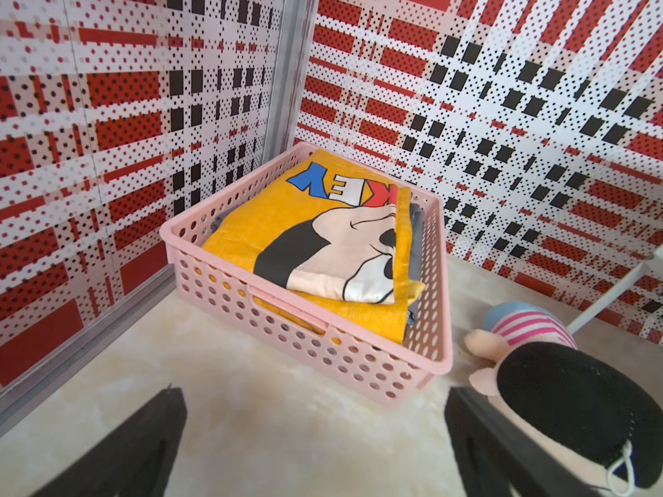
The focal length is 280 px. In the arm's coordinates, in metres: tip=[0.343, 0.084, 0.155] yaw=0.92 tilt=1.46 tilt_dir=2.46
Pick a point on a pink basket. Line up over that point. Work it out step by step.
Pink basket: pixel (299, 342)
Where the gripper would land: below the image
Offset right in the image ≈ 0.014 m
Offset up in the image ≈ 0.112 m
Image right, in the arm's axes = (cos(yaw), sin(yaw)) = (cos(0.92), sin(0.92)) = (0.606, 0.796)
Image up, in the arm's axes = (-sin(yaw), cos(yaw)) = (-0.796, 0.606)
Move = offset right × image right + offset up × image up = 0.014 × (0.606, 0.796) + 0.112 × (-0.796, 0.606) = (-0.081, 0.079) m
Target = tip + move = (0.343, 0.084) + (-0.081, 0.079) = (0.262, 0.163) m
Distance to move = √((-0.081)² + 0.079²) = 0.113 m
Already lined up (within 0.02 m)? 0.113 ≥ 0.02, so no
